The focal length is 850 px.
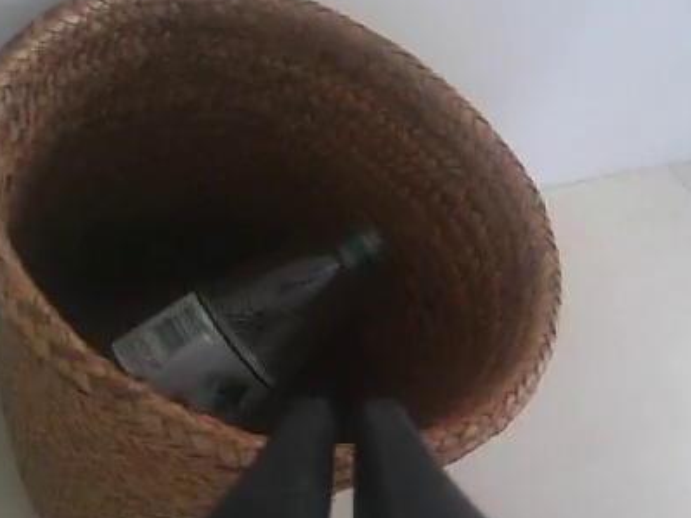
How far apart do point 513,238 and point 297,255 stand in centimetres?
14.0

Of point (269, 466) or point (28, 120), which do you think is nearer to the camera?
point (269, 466)

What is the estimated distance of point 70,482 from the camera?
40.2 cm

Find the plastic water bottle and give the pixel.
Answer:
[236,333]

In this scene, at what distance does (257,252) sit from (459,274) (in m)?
0.166

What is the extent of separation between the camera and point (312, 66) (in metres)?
0.458

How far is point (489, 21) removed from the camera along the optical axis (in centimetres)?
53.9

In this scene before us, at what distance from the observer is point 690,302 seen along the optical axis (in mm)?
789

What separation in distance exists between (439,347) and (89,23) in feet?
0.785

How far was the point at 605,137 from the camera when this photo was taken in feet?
2.490

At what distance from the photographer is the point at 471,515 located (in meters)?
0.079

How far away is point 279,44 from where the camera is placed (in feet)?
1.468

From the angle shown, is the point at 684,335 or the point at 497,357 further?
the point at 684,335

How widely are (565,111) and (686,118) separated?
0.190m

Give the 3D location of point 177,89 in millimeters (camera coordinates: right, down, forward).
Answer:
(-88, -89, 449)

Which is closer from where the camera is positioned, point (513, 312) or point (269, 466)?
point (269, 466)

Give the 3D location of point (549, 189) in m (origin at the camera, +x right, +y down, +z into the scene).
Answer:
(0.198, -0.067, 0.824)

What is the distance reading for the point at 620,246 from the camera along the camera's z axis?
0.808 metres
